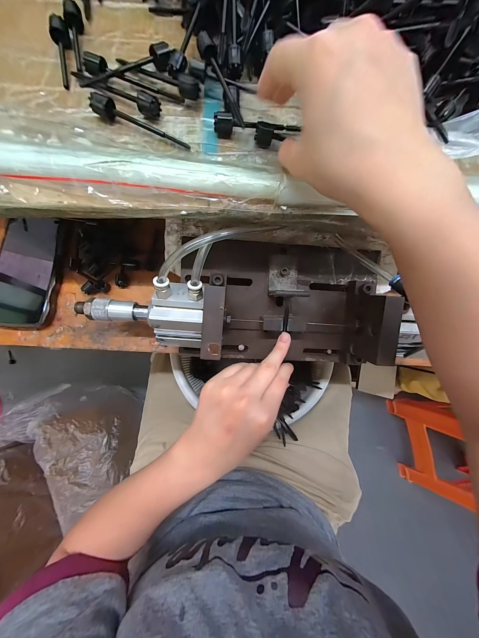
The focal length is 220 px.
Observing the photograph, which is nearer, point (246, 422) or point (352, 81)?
point (352, 81)

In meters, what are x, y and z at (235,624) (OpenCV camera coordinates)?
(-0.003, 0.233, 0.167)

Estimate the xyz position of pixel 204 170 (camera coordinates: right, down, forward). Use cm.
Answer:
(-2.7, -11.7, 17.2)

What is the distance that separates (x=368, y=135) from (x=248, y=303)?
0.621ft

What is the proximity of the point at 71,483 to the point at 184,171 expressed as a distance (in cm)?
67.3

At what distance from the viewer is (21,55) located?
20.1 centimetres

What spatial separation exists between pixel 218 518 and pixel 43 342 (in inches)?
12.76

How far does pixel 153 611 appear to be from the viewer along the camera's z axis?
6.47 inches

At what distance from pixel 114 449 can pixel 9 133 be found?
611 mm

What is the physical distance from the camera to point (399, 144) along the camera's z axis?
11.0 centimetres

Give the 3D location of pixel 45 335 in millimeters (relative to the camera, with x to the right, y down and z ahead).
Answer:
(-255, 22, 288)

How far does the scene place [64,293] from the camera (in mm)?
297

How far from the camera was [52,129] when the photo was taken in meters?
0.185

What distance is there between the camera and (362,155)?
118 millimetres

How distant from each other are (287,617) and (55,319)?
1.265ft

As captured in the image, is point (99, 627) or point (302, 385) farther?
point (302, 385)

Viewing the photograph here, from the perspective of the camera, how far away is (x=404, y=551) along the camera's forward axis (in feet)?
3.019

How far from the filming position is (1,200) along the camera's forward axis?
17.8 cm

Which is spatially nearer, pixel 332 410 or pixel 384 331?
pixel 384 331

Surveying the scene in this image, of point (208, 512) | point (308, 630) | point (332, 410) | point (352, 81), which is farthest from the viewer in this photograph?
point (332, 410)

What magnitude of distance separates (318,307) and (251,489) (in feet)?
0.913

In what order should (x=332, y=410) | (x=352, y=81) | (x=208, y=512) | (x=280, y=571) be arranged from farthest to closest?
1. (x=332, y=410)
2. (x=208, y=512)
3. (x=280, y=571)
4. (x=352, y=81)

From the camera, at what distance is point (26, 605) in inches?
6.80
